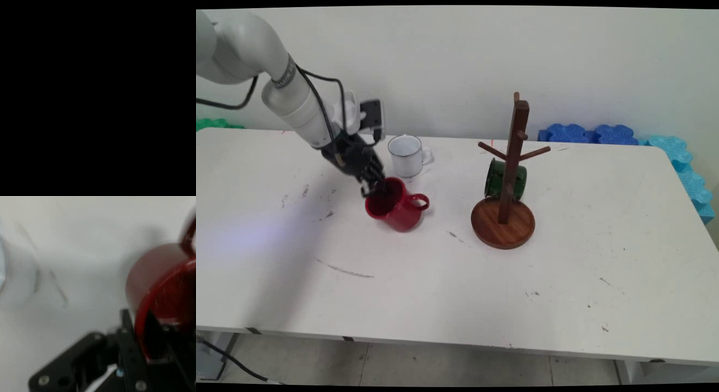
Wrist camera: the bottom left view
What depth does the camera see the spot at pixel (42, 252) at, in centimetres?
Approximately 27.2 cm.
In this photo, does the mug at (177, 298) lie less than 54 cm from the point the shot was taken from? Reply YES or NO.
YES.
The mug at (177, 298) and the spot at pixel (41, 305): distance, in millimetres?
They're about 141 mm apart.
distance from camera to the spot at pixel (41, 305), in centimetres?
Its depth is about 26.9 cm.
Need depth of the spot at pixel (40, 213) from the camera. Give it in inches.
The depth is 10.8 in.
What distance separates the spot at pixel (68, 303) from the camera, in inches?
Close to 10.5 in.
